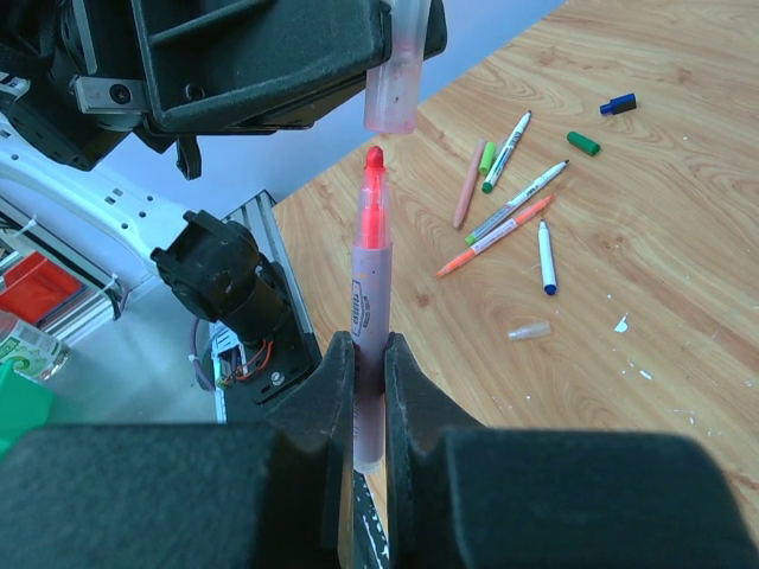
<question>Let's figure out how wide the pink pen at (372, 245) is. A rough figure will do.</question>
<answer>Something like 1 cm.</answer>
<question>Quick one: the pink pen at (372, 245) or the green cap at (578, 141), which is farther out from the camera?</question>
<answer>It would be the green cap.</answer>
